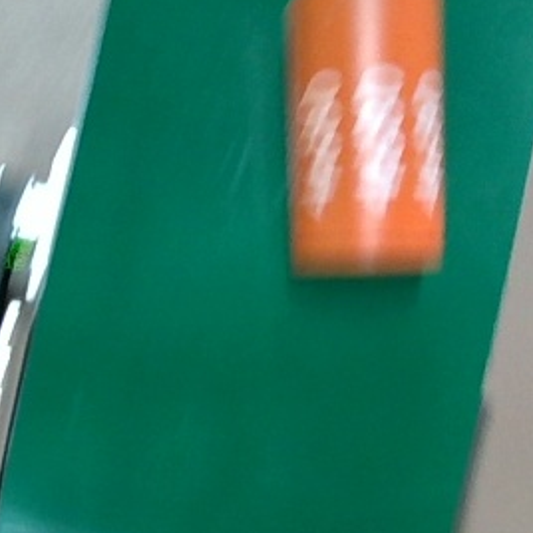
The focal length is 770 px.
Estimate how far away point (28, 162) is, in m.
0.304
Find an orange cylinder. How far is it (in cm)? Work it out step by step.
Position in the image: (364, 22)
Edge pixels: (289, 121), (443, 119)
Size in the image = sqrt((443 - 289)**2 + (121 - 119)**2) = 154 px
True size ~ 4.7 cm
Depth = focal length * true size / size in the image = 770 * 4.7 / 154 = 23.5 cm
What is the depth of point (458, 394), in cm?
25.6
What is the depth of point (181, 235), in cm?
24.3
